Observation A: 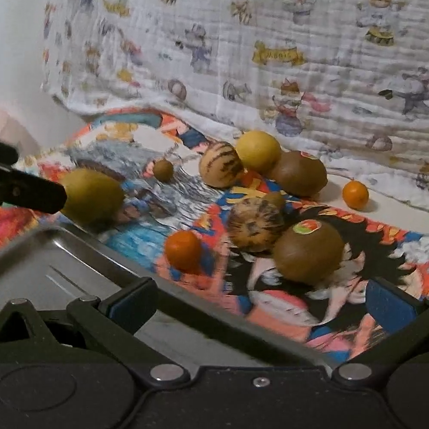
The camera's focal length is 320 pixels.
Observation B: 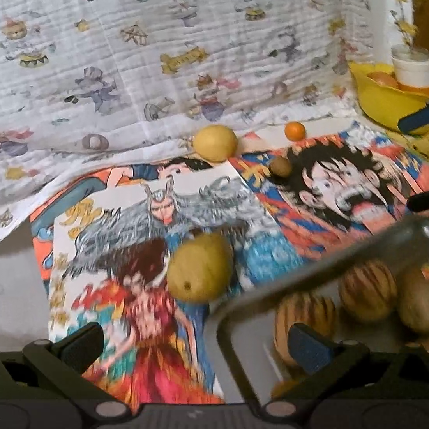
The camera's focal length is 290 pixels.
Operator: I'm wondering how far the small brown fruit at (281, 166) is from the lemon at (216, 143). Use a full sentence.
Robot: The Euclidean distance from the lemon at (216, 143) to the small brown fruit at (281, 166) measures 3.8 in.
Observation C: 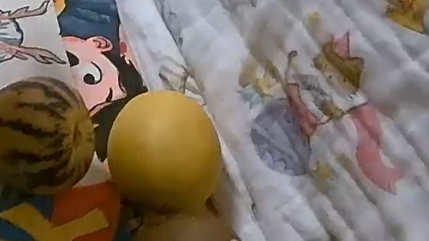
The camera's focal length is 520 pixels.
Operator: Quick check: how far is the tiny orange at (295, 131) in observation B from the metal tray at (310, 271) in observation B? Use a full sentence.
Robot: The 3D distance between the tiny orange at (295, 131) in observation B and the metal tray at (310, 271) in observation B comes to 10.7 in.
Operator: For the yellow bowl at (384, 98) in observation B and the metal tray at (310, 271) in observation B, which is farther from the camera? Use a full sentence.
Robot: Between the yellow bowl at (384, 98) in observation B and the metal tray at (310, 271) in observation B, the more distant from the lens is the yellow bowl.
